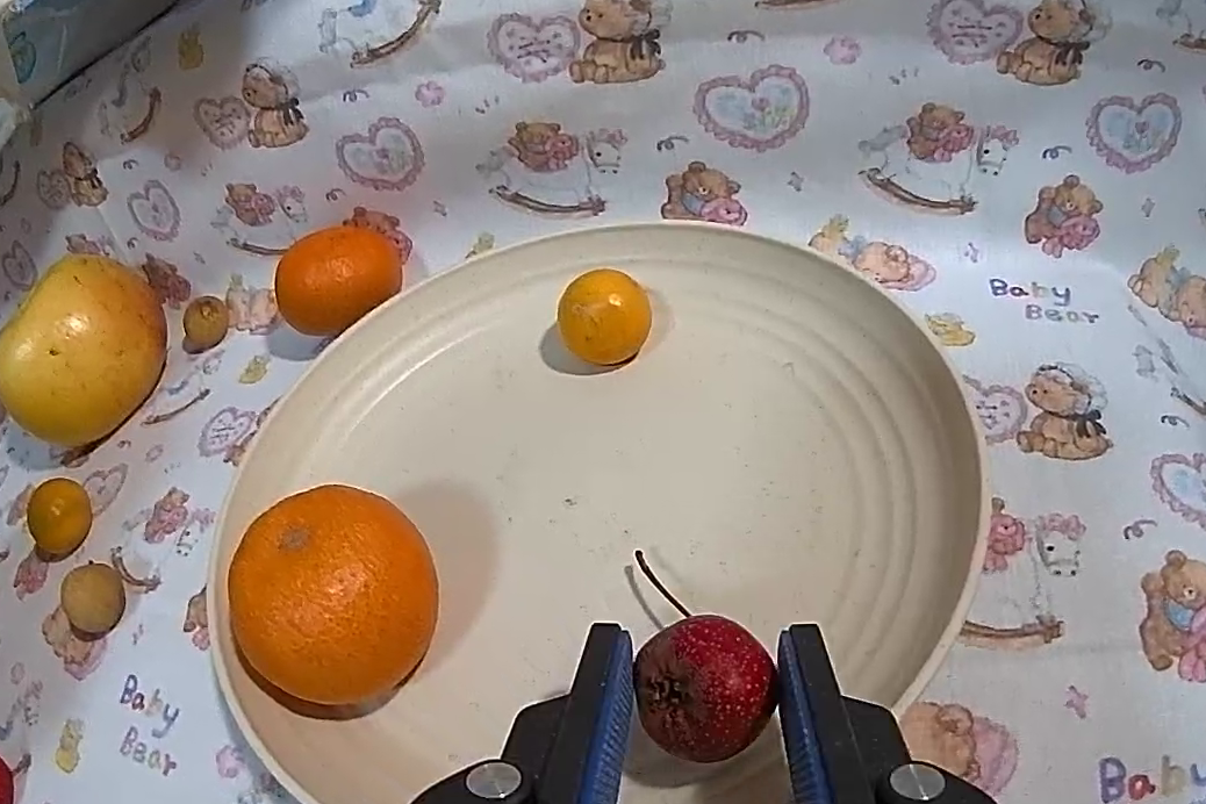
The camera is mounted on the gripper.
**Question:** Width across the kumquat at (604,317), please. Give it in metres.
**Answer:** Around 0.029 m, I'd say.

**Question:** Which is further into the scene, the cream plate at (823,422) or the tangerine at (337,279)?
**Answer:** The farther one is the tangerine.

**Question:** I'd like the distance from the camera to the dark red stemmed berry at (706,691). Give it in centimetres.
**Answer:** About 11.0 cm from the camera.

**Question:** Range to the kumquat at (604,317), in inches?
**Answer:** Approximately 7.8 in.

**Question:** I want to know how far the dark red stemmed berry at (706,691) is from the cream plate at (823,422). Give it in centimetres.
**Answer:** Estimated: 9.5 cm.

